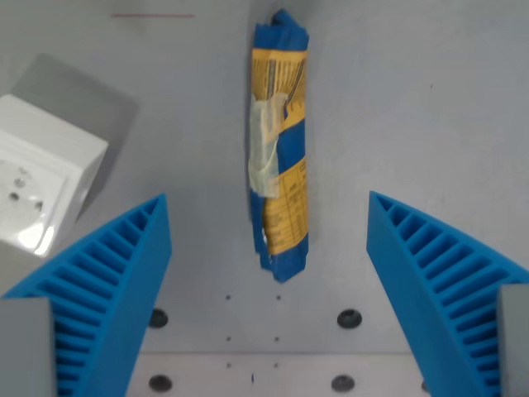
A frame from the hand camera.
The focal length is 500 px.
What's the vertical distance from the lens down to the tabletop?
About 297 millimetres
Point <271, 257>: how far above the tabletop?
About 35 millimetres
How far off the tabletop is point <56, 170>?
About 49 millimetres
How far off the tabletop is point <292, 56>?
About 37 millimetres
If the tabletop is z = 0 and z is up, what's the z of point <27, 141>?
About 44 millimetres
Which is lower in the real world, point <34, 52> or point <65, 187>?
Point <34, 52>
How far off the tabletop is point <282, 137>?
About 27 millimetres
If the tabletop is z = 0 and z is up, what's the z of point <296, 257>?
About 29 millimetres
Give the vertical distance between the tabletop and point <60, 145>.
About 32 millimetres
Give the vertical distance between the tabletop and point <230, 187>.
About 0 millimetres
